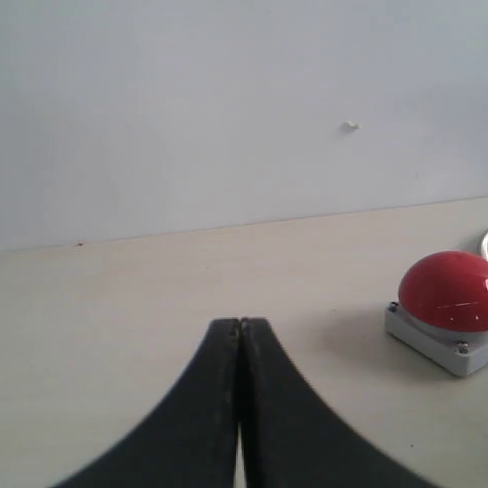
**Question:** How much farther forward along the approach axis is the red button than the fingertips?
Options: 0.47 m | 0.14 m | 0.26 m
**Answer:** 0.26 m

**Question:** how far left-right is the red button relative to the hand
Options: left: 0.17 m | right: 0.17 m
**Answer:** right: 0.17 m

